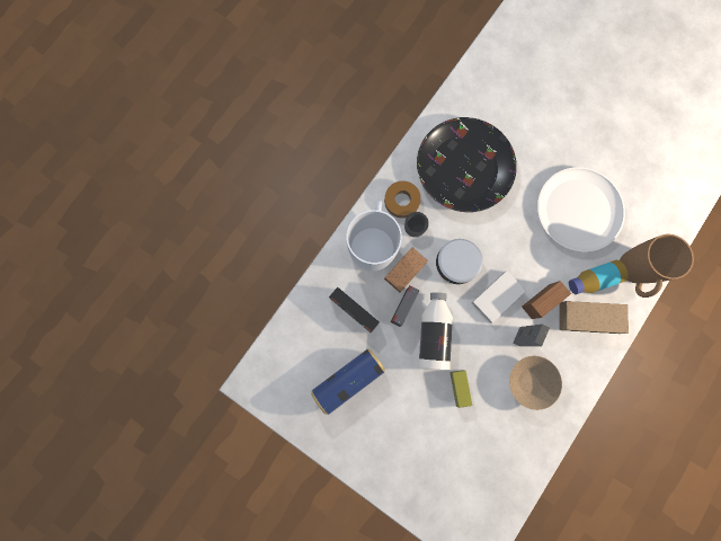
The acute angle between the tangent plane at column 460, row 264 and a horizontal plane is 0°.
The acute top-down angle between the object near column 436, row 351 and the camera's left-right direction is 85°.
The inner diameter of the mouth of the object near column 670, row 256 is 7 cm.
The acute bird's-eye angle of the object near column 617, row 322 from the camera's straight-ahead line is 89°.
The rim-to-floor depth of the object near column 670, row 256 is 10 cm.
